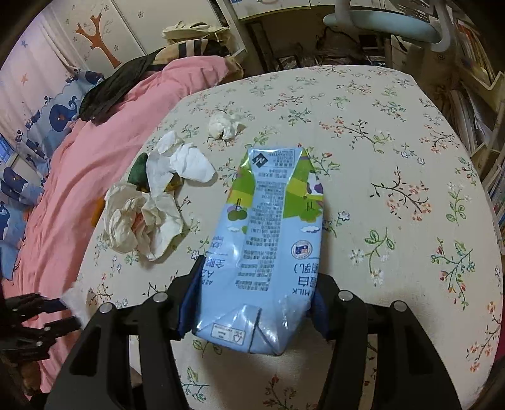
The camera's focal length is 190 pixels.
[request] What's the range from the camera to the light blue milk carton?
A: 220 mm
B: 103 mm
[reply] B
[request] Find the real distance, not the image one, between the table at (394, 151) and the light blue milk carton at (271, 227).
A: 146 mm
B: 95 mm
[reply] A
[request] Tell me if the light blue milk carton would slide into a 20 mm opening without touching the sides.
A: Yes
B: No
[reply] B
